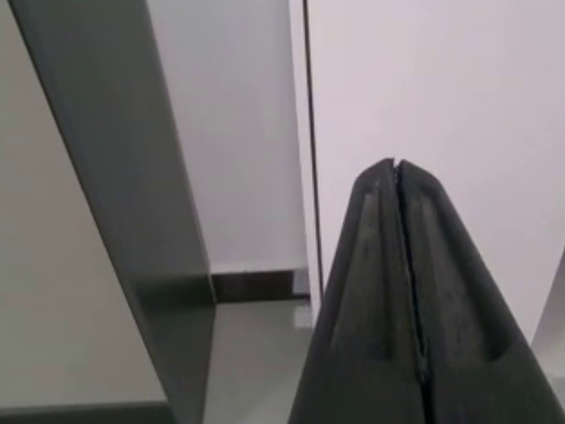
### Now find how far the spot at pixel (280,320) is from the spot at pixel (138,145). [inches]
approximately 16.2 inches

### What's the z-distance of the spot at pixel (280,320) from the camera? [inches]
approximately 35.4 inches

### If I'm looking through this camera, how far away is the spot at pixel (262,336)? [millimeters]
approximately 882 millimeters

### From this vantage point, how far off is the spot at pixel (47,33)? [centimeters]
approximately 40.4 centimeters

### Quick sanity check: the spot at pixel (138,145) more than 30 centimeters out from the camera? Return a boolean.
true

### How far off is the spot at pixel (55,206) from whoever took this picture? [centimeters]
approximately 48.9 centimeters

